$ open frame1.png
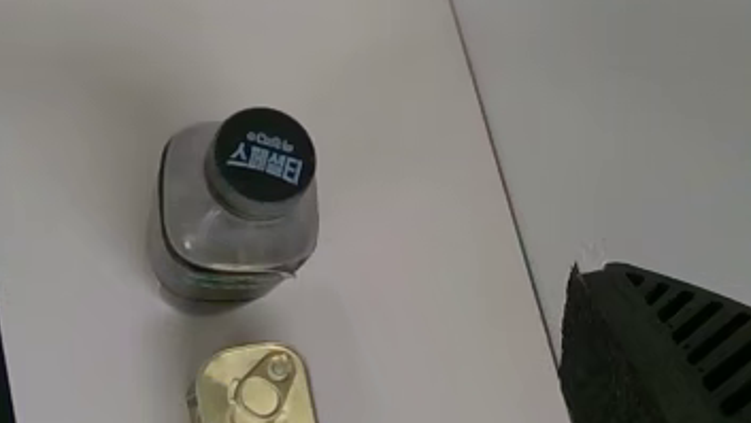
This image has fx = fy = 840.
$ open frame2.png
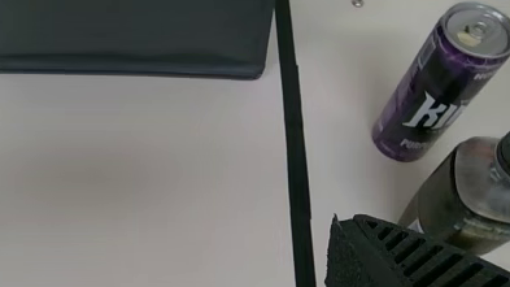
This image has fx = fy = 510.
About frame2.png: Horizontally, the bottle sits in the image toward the right.
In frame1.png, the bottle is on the left.
